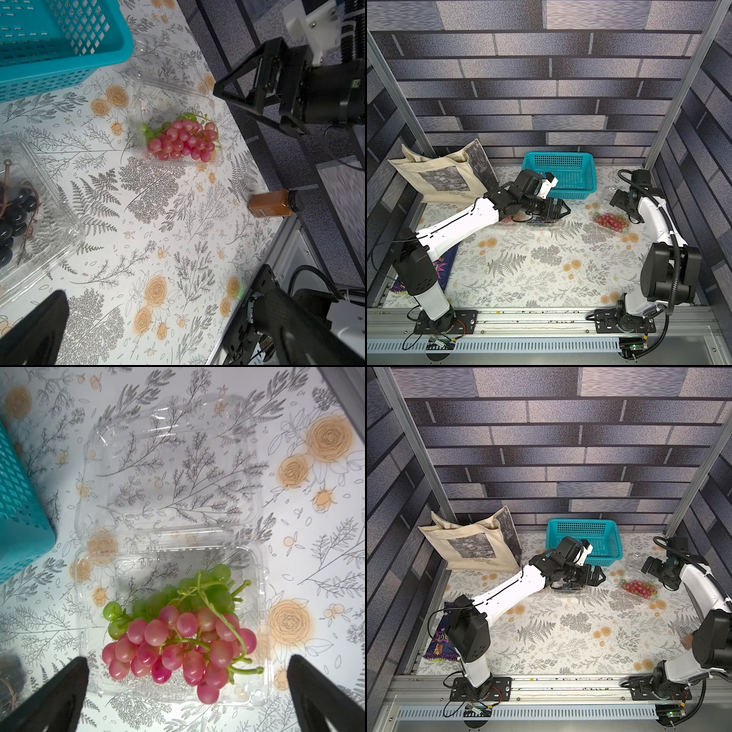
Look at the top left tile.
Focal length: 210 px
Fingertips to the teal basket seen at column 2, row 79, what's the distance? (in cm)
20.3 centimeters
